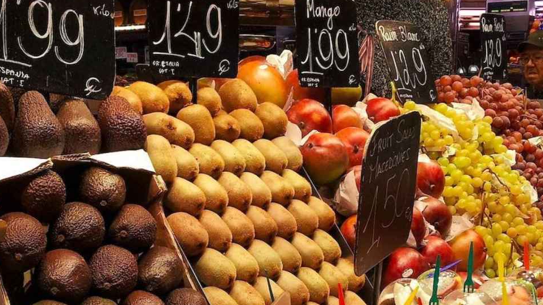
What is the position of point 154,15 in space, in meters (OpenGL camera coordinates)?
(-0.35, 0.42, -2.07)

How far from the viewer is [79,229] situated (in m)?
1.45

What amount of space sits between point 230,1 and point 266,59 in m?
0.62

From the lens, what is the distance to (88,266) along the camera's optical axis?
1.47 m

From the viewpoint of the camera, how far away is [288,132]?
255cm

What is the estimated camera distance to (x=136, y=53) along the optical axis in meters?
9.02

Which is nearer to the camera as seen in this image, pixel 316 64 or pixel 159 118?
pixel 159 118

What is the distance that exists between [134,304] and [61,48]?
673 millimetres

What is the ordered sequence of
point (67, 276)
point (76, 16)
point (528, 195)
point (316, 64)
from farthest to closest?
point (528, 195), point (316, 64), point (76, 16), point (67, 276)

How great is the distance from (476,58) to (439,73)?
7.97 m

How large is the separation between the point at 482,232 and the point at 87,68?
1.80 metres

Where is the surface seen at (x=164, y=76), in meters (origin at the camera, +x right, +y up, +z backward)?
(-0.33, 0.24, -2.12)

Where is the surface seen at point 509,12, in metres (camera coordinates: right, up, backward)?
(4.40, 2.59, -12.69)

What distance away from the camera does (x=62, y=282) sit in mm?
1362

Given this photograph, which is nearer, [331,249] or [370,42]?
[331,249]

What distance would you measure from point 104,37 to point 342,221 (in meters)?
1.17

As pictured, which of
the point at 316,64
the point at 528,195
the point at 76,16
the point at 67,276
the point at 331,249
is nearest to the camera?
the point at 67,276

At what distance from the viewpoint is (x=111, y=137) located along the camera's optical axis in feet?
5.60

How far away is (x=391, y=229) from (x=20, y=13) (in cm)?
111

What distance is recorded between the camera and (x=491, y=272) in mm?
2785

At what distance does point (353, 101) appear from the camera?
3.13 m

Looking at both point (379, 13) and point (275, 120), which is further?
point (379, 13)

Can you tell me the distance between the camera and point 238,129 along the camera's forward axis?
7.32 ft
